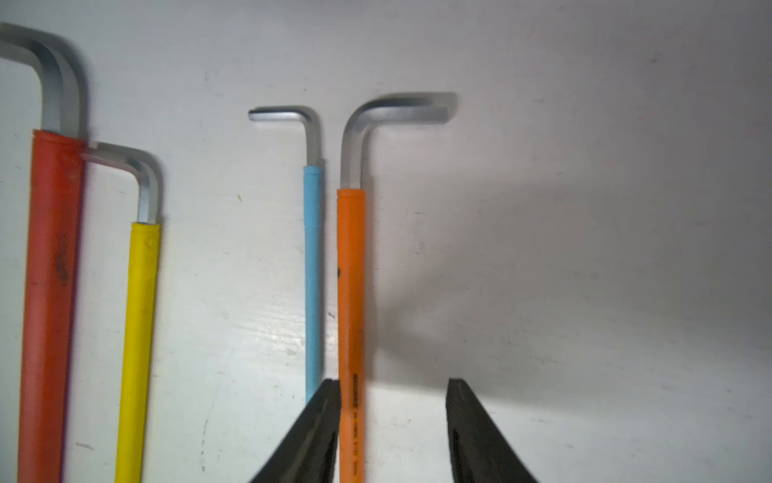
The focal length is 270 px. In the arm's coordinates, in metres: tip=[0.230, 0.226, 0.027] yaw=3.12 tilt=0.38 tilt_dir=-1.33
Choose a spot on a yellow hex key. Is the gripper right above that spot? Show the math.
Yellow hex key: pixel (135, 162)
Going straight down, the gripper lands at: (394, 356)
Offset right in the picture ≈ -0.114 m
Offset up in the picture ≈ 0.079 m
Picture right, in the arm's axes = (cos(yaw), sin(yaw)) = (cos(3.12), sin(3.12)) = (-1.000, 0.022)
Picture up, in the arm's axes = (-sin(yaw), cos(yaw)) = (-0.022, -1.000)
Move = offset right × picture right + offset up × picture up = -0.114 × (-1.000, 0.022) + 0.079 × (-0.022, -1.000) = (0.112, -0.082) m
New position = tip + move = (0.230, 0.226) + (0.112, -0.082) = (0.342, 0.144) m
Length of the move = √(0.112² + (-0.082)²) = 0.139 m
Lined up (within 0.02 m)? 0.139 ≥ 0.02, so no
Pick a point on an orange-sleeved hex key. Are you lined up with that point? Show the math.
Orange-sleeved hex key: pixel (424, 109)
Going straight down, the gripper lands at: (394, 356)
Offset right in the picture ≈ 0.011 m
Offset up in the picture ≈ 0.097 m
Picture right, in the arm's axes = (cos(yaw), sin(yaw)) = (cos(3.12), sin(3.12)) = (-1.000, 0.022)
Picture up, in the arm's axes = (-sin(yaw), cos(yaw)) = (-0.022, -1.000)
Move = offset right × picture right + offset up × picture up = 0.011 × (-1.000, 0.022) + 0.097 × (-0.022, -1.000) = (-0.013, -0.097) m
New position = tip + move = (0.230, 0.226) + (-0.013, -0.097) = (0.217, 0.129) m
Length of the move = √((-0.013)² + (-0.097)²) = 0.098 m
Lined up (within 0.02 m)? 0.098 ≥ 0.02, so no
